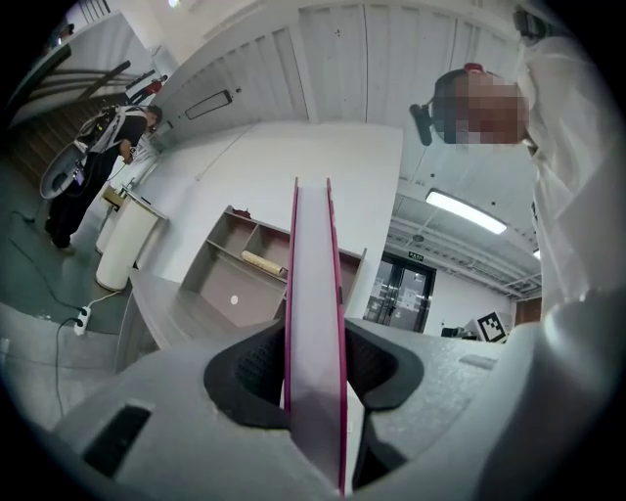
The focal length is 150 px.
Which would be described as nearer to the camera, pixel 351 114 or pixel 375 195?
pixel 375 195

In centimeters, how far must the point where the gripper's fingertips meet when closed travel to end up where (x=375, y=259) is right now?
57.6

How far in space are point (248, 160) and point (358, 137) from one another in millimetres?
851

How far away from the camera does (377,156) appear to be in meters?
0.843

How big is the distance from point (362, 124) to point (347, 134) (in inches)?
9.35

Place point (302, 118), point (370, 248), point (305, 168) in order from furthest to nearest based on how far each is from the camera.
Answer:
point (302, 118)
point (305, 168)
point (370, 248)

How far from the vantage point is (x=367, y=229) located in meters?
0.671

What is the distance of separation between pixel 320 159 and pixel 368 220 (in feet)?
1.769

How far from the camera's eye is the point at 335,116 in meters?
1.103

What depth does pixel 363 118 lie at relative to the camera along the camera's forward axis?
1.036 m

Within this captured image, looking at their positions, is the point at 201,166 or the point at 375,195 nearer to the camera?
the point at 375,195

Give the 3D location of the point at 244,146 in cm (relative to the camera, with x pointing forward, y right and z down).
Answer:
(108.3, -60.9, -91.2)

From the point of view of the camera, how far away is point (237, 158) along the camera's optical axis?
1.026 metres

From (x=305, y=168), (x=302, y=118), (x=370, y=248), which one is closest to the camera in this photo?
(x=370, y=248)

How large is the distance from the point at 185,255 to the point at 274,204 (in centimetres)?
63.2

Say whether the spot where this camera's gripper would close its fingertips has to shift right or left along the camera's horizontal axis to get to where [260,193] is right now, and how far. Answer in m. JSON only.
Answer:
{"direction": "left", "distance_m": 0.323}

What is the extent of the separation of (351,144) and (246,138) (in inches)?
38.30

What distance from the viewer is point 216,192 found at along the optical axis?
901 millimetres

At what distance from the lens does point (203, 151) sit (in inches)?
47.73

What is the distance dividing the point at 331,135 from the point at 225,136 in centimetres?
119.4

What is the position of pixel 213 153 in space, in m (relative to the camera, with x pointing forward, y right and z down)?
(1.145, -0.980, -0.951)

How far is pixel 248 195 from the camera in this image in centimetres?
84.1

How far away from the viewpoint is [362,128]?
982 mm

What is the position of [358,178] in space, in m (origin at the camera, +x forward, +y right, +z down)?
(0.785, 0.263, -0.408)

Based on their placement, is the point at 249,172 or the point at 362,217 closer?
the point at 362,217

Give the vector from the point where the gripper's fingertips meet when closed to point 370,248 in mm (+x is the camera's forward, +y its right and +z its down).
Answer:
(530, 250, -58)
